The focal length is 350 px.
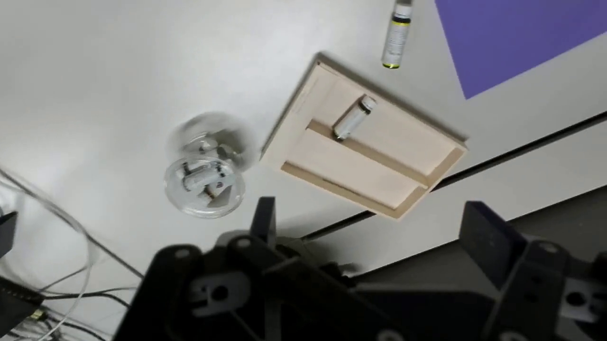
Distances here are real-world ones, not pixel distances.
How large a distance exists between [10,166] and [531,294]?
71.4cm

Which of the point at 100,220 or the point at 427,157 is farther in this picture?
the point at 100,220

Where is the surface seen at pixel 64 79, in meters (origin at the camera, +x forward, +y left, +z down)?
(0.482, 0.334, -0.129)

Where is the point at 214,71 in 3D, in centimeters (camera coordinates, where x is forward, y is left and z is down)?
(48.7, 12.8, -14.2)

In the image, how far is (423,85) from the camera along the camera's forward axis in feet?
1.70

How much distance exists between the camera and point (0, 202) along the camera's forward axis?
1.978 feet

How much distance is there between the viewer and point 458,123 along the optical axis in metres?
0.56

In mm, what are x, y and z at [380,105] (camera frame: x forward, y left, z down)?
(527, -113, -101)

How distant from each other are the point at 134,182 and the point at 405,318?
1.967 ft

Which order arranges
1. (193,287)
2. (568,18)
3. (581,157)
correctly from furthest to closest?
(581,157), (568,18), (193,287)

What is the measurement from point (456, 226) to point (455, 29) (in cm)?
39.6

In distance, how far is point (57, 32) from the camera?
44.5cm

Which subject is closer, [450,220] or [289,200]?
[289,200]

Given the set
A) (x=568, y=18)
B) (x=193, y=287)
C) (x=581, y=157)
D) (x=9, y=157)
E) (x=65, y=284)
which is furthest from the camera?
(x=65, y=284)

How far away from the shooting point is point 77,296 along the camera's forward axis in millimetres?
768

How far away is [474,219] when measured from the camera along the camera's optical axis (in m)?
0.15

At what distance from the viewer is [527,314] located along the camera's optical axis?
0.08 meters

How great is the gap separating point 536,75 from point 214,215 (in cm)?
54.1

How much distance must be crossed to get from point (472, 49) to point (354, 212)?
33.8cm

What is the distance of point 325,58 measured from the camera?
1.593 feet

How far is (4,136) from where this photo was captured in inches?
20.81

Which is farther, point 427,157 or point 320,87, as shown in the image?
point 427,157

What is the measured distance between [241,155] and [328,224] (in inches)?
8.85
